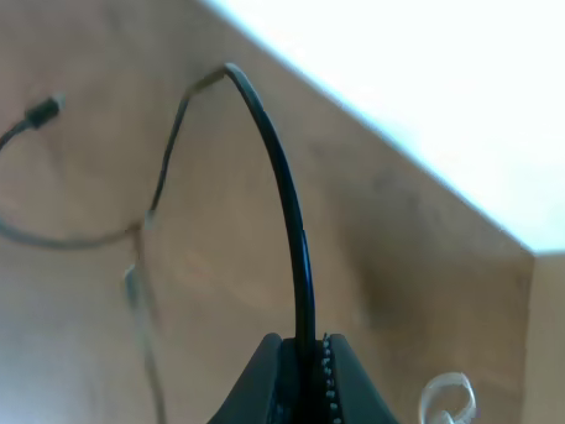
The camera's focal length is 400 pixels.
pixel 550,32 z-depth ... 17.1 in.
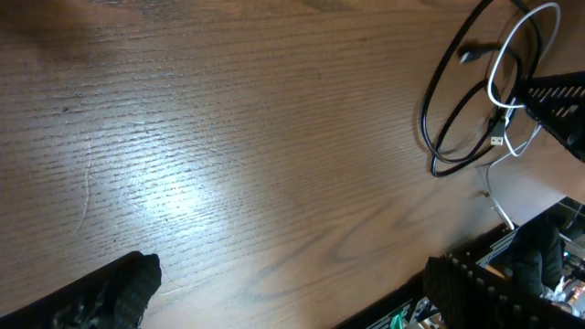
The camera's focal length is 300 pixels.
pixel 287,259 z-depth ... 10.4 in.
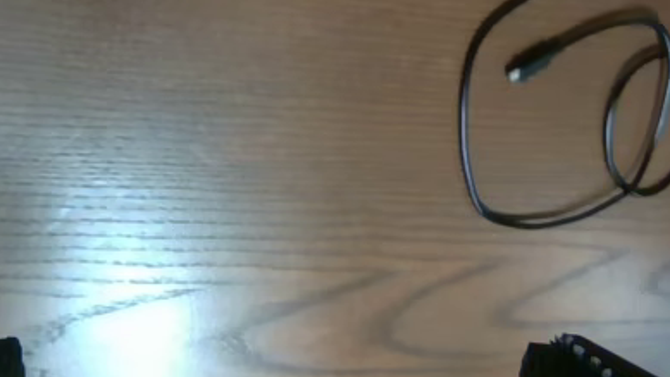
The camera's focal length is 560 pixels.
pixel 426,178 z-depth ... 12.7 in.
